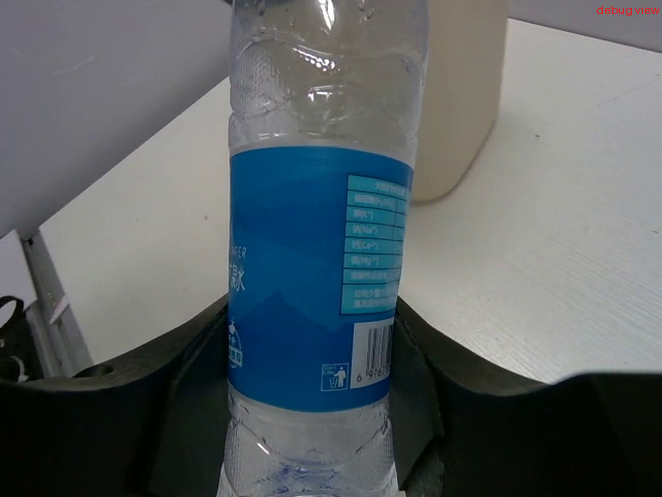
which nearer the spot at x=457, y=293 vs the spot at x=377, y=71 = spot at x=377, y=71
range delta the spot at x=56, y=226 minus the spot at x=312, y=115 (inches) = 21.0
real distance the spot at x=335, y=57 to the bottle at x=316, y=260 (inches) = 2.1
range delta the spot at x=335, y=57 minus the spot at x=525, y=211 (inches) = -11.5
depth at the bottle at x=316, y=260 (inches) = 3.9
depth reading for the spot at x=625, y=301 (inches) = 12.8
